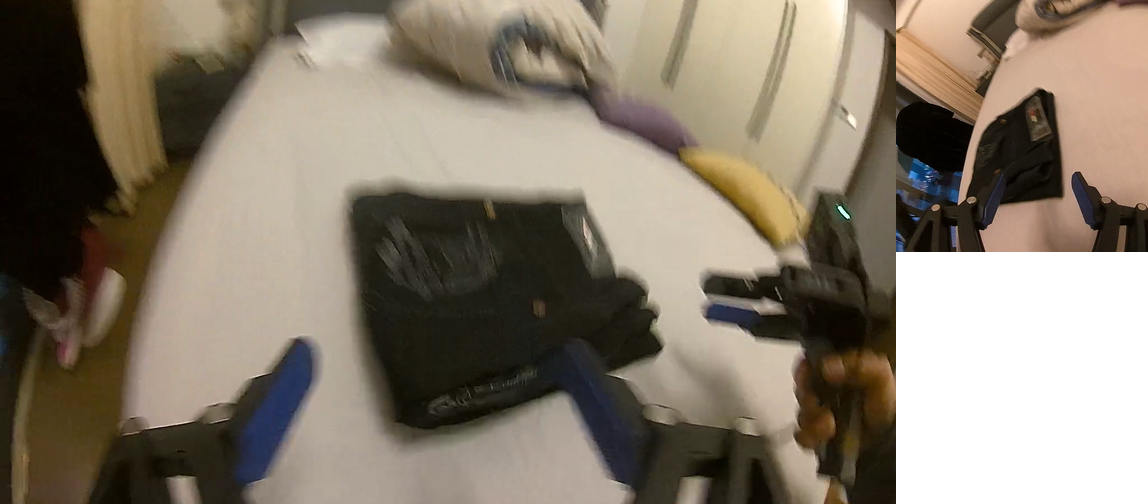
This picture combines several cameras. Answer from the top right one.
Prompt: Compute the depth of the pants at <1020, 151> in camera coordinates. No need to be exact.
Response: About 25 centimeters from the camera.

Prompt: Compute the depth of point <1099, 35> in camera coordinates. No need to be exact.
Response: About 34 centimeters from the camera.

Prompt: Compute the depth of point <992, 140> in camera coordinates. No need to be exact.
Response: About 35 centimeters from the camera.

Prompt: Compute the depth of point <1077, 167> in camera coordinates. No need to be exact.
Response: About 19 centimeters from the camera.

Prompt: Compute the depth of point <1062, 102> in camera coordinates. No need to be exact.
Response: About 29 centimeters from the camera.

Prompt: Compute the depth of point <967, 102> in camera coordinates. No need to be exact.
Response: About 185 centimeters from the camera.

